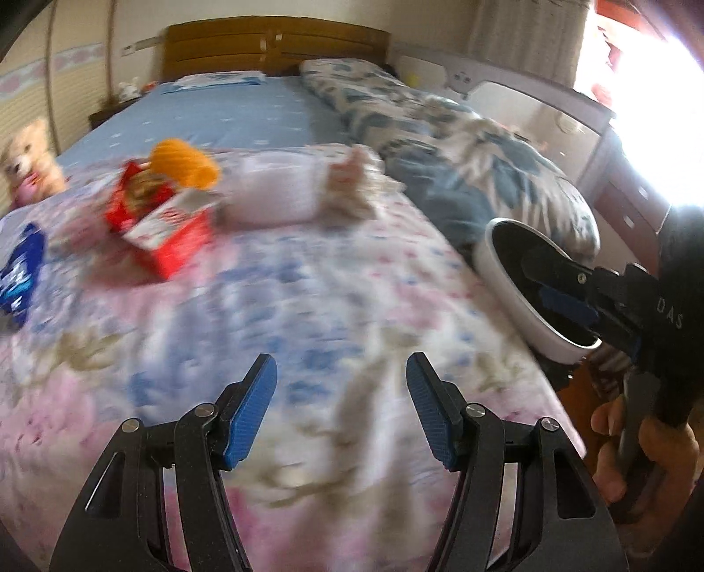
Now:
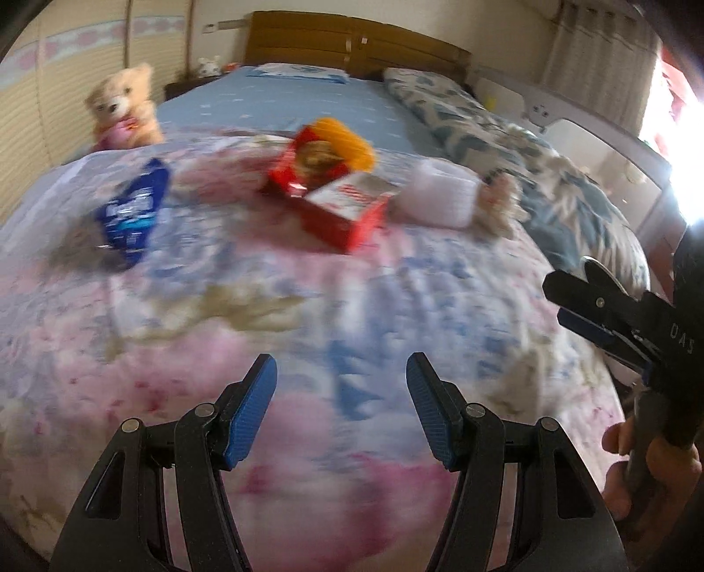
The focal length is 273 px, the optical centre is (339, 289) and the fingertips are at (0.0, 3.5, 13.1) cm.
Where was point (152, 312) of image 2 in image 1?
[33, 362]
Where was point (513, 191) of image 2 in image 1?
[368, 163]
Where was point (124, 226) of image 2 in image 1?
[8, 295]
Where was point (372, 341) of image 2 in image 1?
[169, 371]
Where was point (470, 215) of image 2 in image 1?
[315, 203]
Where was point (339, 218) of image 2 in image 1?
[143, 250]
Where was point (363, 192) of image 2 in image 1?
[183, 212]
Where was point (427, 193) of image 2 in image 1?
[252, 193]
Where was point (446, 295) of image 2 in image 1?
[264, 307]
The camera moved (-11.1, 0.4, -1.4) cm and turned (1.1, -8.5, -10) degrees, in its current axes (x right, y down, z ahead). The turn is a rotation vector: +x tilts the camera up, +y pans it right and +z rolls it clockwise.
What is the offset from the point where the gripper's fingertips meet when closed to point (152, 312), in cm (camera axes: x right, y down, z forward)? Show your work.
Match in image 1: (33, 362)
Lens distortion: too large to triangulate
Estimated depth ≈ 15.0 cm
Right of the camera ≈ -12.5 cm
Down from the camera ≈ 1.6 cm
Offset = (right, down, depth) - fingertips = (-12.5, 1.6, 15.0) - (0.0, 3.5, 13.1) = (-12.5, -1.9, 1.9) cm
Between the fingers? no
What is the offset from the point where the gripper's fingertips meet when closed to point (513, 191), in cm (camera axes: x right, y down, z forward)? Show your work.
Match in image 1: (368, 163)
Lens distortion: too large to triangulate
Estimated depth ≈ 24.0 cm
Right of the camera ≈ 19.1 cm
Down from the camera ≈ -10.7 cm
Offset = (right, down, depth) - fingertips = (19.1, -10.7, 24.0) - (0.0, 3.5, 13.1) = (19.1, -14.2, 10.9) cm
Between the fingers? no
